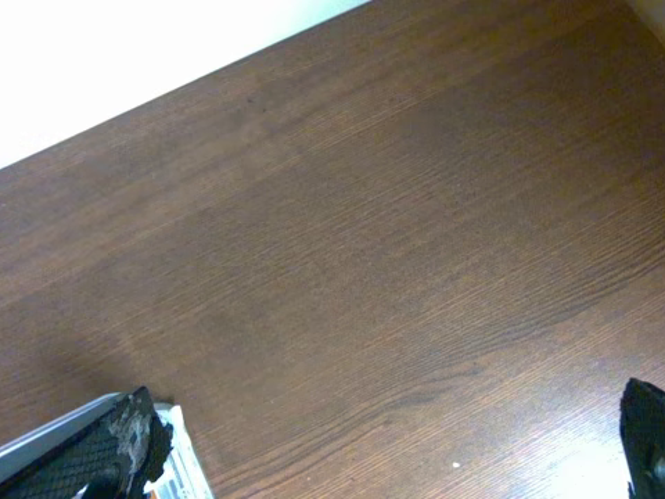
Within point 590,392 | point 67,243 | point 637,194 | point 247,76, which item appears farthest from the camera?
point 247,76

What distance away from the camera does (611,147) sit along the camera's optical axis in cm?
45.6

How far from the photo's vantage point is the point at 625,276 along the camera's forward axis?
1.379ft

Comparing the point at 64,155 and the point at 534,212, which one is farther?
the point at 64,155

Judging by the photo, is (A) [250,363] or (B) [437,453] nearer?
(B) [437,453]

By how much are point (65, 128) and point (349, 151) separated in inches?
12.39

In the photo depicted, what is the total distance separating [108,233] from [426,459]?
0.382m

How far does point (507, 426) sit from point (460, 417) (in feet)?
0.142

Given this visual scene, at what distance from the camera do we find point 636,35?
1.608ft

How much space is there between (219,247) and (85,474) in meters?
0.400

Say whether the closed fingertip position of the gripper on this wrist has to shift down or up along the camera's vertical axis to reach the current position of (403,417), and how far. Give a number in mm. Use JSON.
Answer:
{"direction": "down", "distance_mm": 120}

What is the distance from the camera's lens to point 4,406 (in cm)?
44.3

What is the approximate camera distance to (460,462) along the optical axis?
393 mm

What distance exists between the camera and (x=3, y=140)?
496 millimetres

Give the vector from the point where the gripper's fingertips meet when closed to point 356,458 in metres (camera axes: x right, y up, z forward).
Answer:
(0.015, -0.153, 0.308)

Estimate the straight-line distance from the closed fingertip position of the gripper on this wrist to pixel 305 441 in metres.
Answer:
0.347

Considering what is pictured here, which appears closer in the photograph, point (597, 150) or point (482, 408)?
point (482, 408)

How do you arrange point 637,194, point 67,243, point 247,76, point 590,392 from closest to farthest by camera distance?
point 590,392 → point 637,194 → point 67,243 → point 247,76

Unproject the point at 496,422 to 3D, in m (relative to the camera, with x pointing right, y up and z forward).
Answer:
(0.150, -0.157, 0.398)

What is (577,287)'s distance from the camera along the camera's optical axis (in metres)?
0.422

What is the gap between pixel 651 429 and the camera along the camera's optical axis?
7.3 centimetres

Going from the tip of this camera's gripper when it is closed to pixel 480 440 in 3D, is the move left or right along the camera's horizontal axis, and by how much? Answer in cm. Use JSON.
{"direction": "right", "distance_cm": 12.6}

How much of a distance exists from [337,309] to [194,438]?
6.84 inches

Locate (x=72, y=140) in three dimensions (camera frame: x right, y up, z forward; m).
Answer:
(-0.282, 0.119, 0.513)

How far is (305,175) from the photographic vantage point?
47.8cm

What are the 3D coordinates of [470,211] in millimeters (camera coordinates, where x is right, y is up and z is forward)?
(142, 39, 452)
